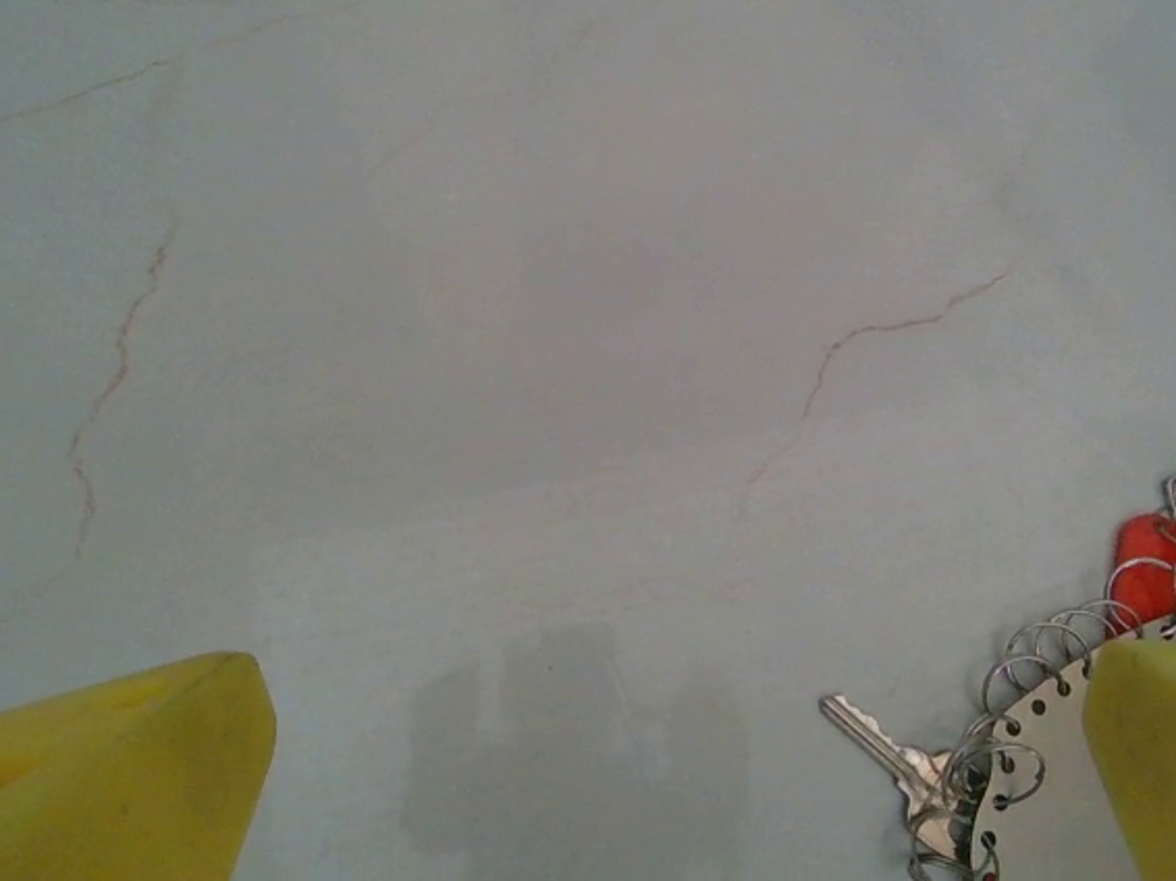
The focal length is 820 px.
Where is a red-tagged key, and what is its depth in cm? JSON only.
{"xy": [1152, 539], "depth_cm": 24.9}
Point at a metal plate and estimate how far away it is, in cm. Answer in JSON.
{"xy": [1056, 836], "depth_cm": 22.0}
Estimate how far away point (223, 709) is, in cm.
8.6
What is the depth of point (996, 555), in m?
0.243
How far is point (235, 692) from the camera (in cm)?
8.8
